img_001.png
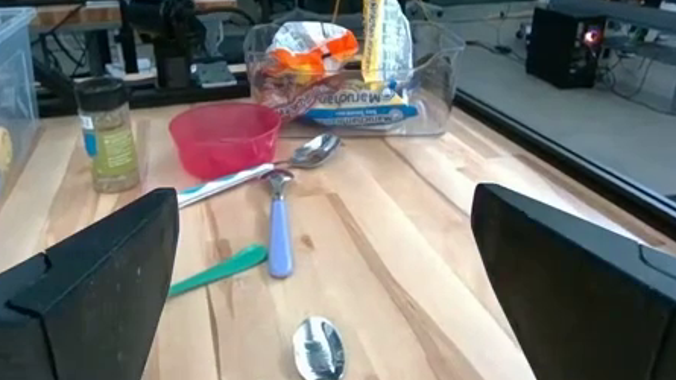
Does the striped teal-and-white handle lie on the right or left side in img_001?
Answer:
left
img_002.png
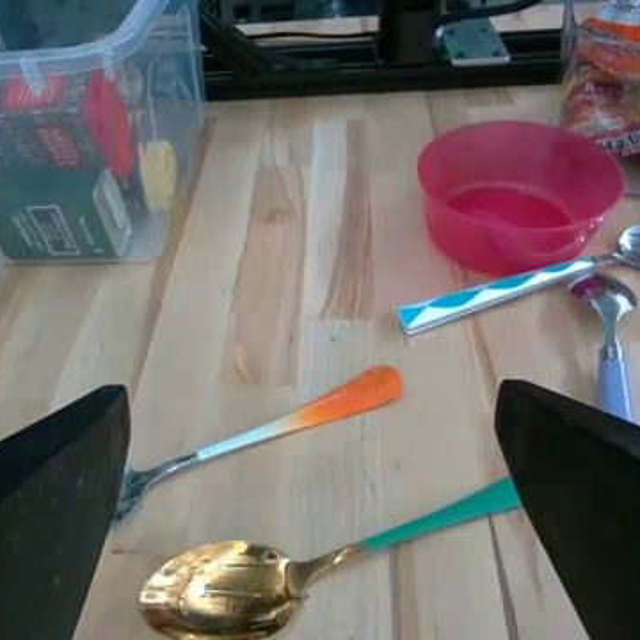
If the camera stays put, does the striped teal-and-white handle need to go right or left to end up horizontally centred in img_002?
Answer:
left
